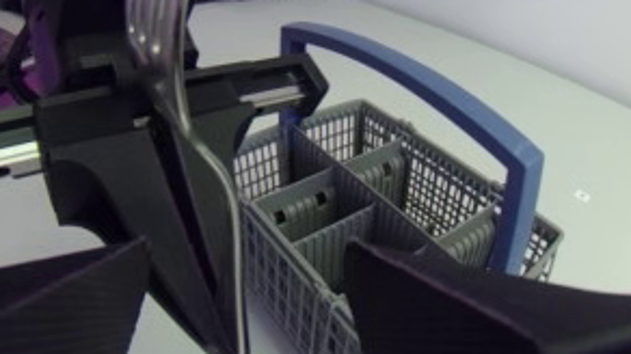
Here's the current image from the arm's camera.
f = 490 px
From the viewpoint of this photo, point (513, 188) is 21.5 centimeters away.
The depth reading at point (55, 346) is 6.7 centimeters.
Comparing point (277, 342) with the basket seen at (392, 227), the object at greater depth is point (277, 342).
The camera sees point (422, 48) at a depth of 81.0 centimeters.
